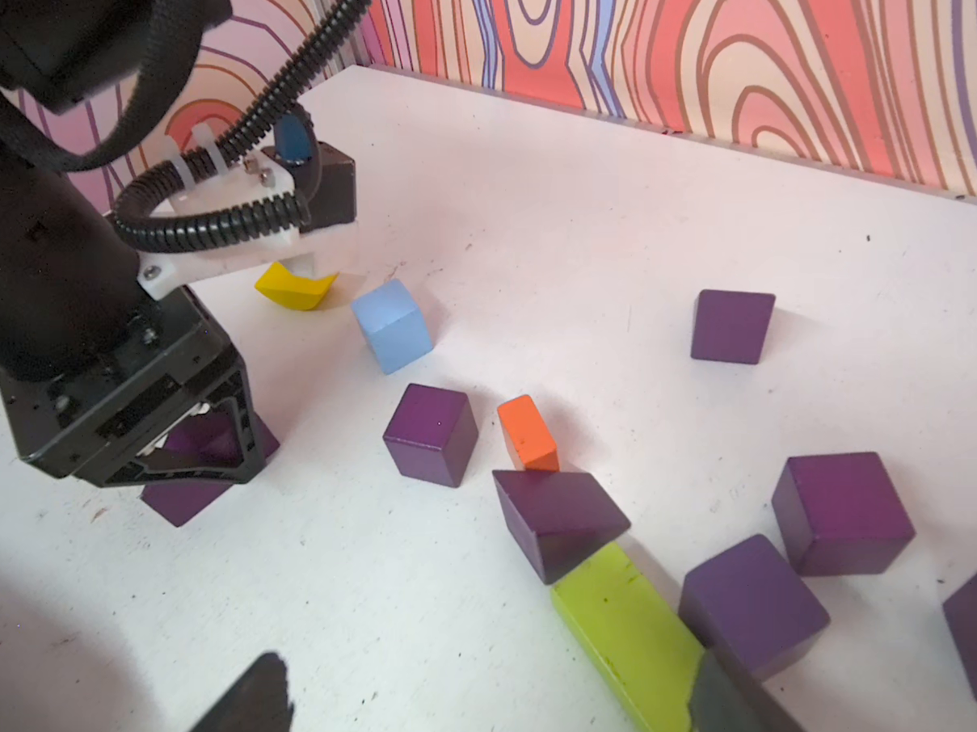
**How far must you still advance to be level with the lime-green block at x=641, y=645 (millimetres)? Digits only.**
60

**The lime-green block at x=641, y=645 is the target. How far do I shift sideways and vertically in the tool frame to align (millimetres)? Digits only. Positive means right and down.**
[49, 66]

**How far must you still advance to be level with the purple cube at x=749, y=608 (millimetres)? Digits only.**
57

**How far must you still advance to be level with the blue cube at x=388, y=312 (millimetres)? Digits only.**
206

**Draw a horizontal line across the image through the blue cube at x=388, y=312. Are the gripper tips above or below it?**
below

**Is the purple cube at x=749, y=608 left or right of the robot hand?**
right

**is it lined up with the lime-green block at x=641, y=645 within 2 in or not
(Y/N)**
N

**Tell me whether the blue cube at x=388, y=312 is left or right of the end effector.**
left

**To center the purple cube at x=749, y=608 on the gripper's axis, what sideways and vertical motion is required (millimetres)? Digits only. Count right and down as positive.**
[79, 46]

